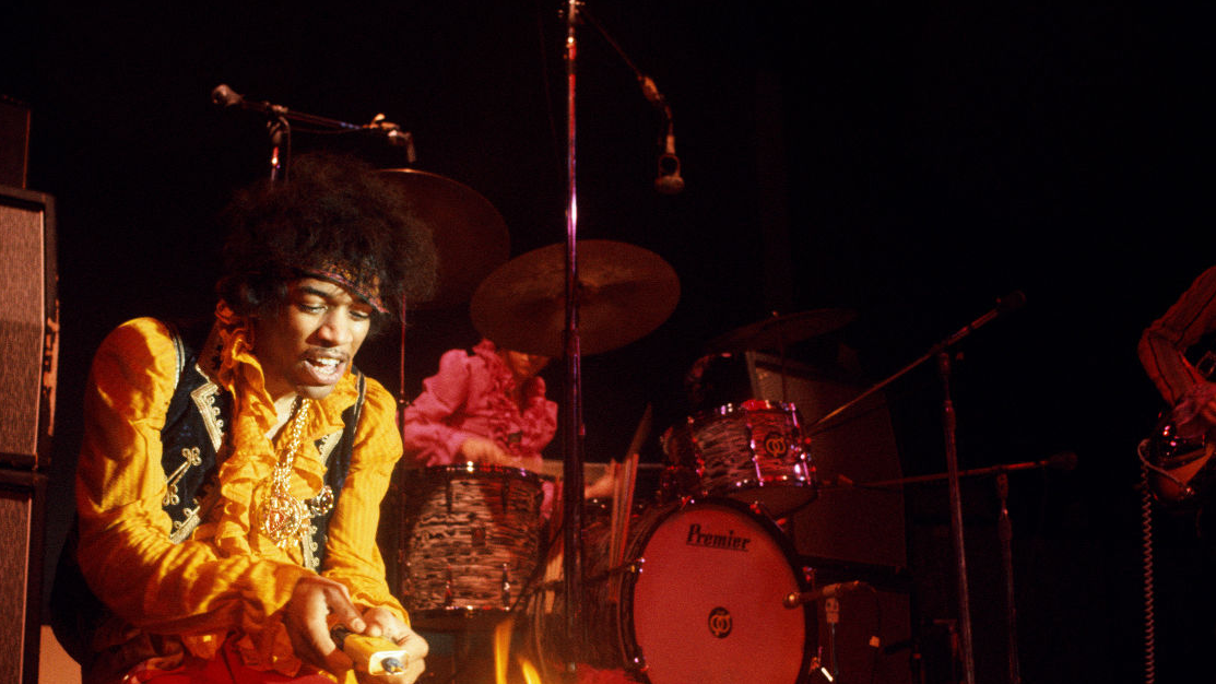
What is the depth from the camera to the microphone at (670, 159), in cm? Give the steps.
Edges: (665, 134), (678, 193)
Physical size across the view ≈ 21.0 cm
Apparent size = √((678 - 665)² + (193 - 134)²) = 60 px
Focal length ≈ 1200 px
Distance from the camera = focal length · physical size / apparent size = 1200 · 21.0 / 60 = 420.0 cm
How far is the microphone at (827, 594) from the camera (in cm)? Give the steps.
Edges: (783, 603), (869, 585)
Physical size across the view ≈ 31.2 cm
Apparent size = √((869 - 783)² + (603 - 585)²) = 88 px
Distance from the camera = focal length · physical size / apparent size = 1200 · 31.2 / 88 = 425.5 cm
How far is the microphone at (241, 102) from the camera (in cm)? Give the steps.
Edges: (211, 91), (289, 119)
Physical size across the view ≈ 31.7 cm
Apparent size = √((289 - 211)² + (119 - 91)²) = 83 px
Distance from the camera = focal length · physical size / apparent size = 1200 · 31.7 / 83 = 458.3 cm
